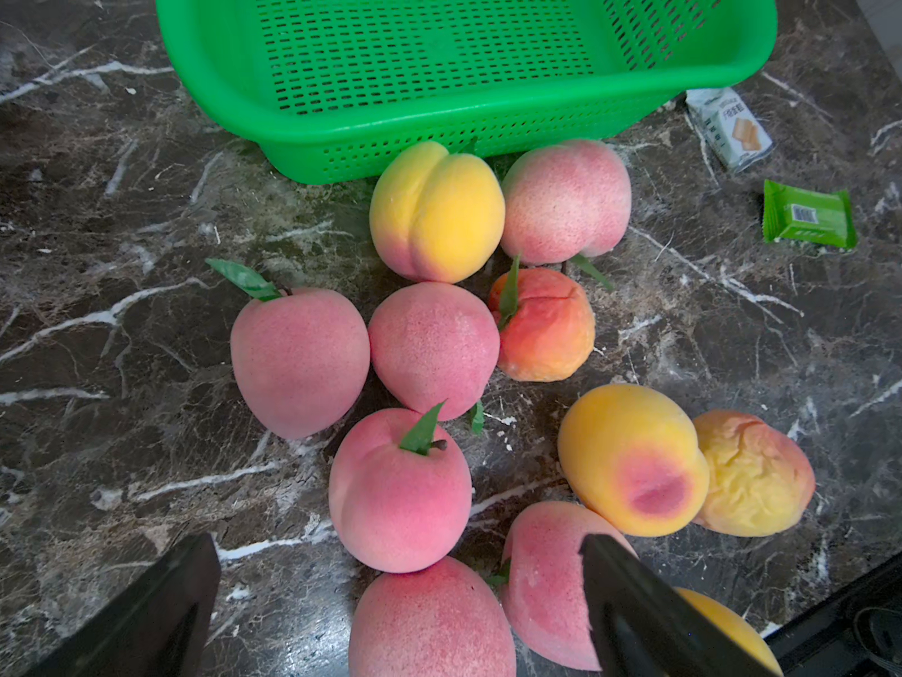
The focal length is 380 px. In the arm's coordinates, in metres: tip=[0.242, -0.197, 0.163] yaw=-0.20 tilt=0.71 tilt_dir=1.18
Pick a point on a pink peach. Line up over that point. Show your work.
Pink peach: at (428, 621)
Spot straight below the gripper: (367, 495)
Gap right in the image ≈ 0.029 m
Gap up in the image ≈ -0.052 m
Image right, in the arm's axes = (cos(yaw), sin(yaw)) = (cos(-0.20), sin(-0.20)) = (0.980, -0.199)
Image up, in the arm's axes = (-sin(yaw), cos(yaw)) = (0.199, 0.980)
Move = gap right × image right + gap up × image up = 0.029 × (0.980, -0.199) + (-0.052) × (0.199, 0.980) = (0.018, -0.057) m
Goal = tip + move = (0.242, -0.197) + (0.018, -0.057) = (0.260, -0.254) m
Length of the move = √(0.018² + (-0.057)²) = 0.060 m
Lined up to begin with (within 0.02 m)? 0.060 ≥ 0.02, so no
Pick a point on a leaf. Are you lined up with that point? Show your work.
Leaf: at (241, 276)
Spot straight below the gripper: (367, 495)
Gap right in the image ≈ -0.066 m
Gap up in the image ≈ 0.101 m
Image right, in the arm's axes = (cos(yaw), sin(yaw)) = (cos(-0.20), sin(-0.20)) = (0.980, -0.199)
Image up, in the arm's axes = (-sin(yaw), cos(yaw)) = (0.199, 0.980)
Move = gap right × image right + gap up × image up = -0.066 × (0.980, -0.199) + 0.101 × (0.199, 0.980) = (-0.045, 0.112) m
Goal = tip + move = (0.242, -0.197) + (-0.045, 0.112) = (0.197, -0.085) m
Length of the move = √((-0.045)² + 0.112²) = 0.121 m
Lined up (within 0.02 m)? 0.121 ≥ 0.02, so no
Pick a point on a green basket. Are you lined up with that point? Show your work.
Green basket: at (339, 80)
Spot straight below the gripper: (367, 495)
Gap right in the image ≈ -0.021 m
Gap up in the image ≈ 0.273 m
Image right, in the arm's axes = (cos(yaw), sin(yaw)) = (cos(-0.20), sin(-0.20)) = (0.980, -0.199)
Image up, in the arm's axes = (-sin(yaw), cos(yaw)) = (0.199, 0.980)
Move = gap right × image right + gap up × image up = -0.021 × (0.980, -0.199) + 0.273 × (0.199, 0.980) = (0.034, 0.272) m
Goal = tip + move = (0.242, -0.197) + (0.034, 0.272) = (0.276, 0.075) m
Length of the move = √(0.034² + 0.272²) = 0.274 m
Lined up (within 0.02 m)? 0.274 ≥ 0.02, so no
